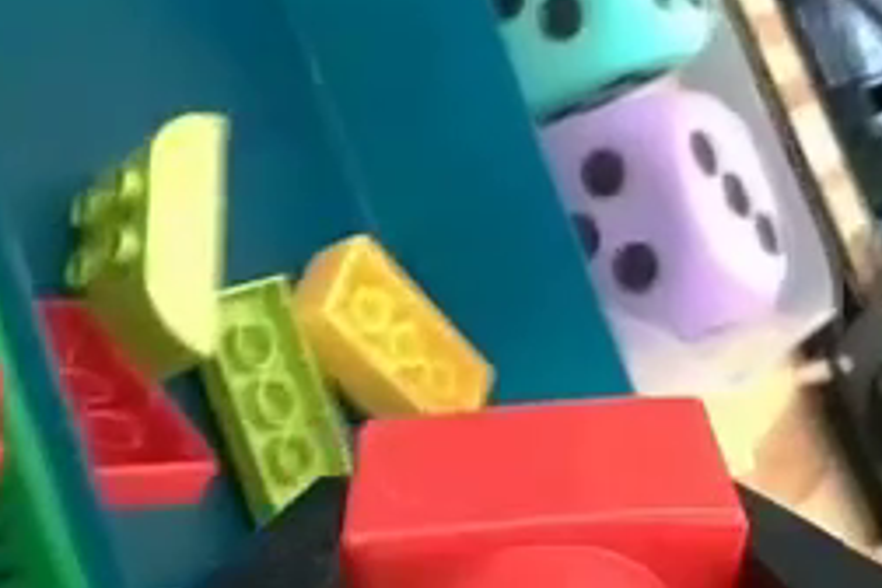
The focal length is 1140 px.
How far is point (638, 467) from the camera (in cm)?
9.3
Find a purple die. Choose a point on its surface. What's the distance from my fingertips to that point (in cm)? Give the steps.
Where the fingertips would meet: pixel (535, 531), depth ≈ 11.0 cm
Purple die: pixel (652, 159), depth ≈ 36.9 cm
Ahead = object depth - fingertip depth = 36.9 - 11.0 = 25.9 cm
Right of the fingertips ≈ 6.2 cm
Down from the fingertips ≈ -7.5 cm
Total distance = √(ahead² + right² + down²) = √(25.9² + 6.2² + (-7.5)²) = 27.7 cm
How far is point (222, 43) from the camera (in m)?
0.349
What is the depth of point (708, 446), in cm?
9.5
